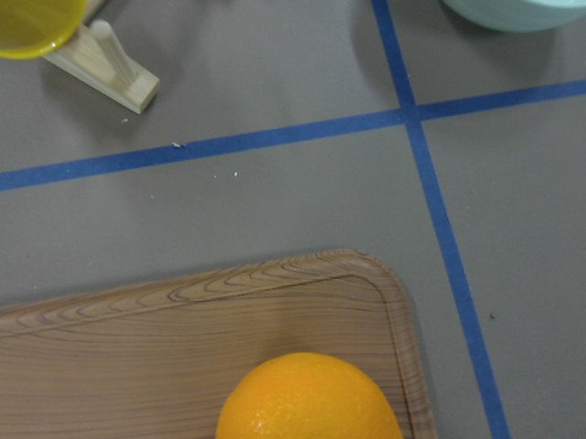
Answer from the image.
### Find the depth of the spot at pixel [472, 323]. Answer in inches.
9.1

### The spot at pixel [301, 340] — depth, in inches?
8.2

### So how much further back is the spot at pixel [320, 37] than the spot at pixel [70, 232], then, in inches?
1.4

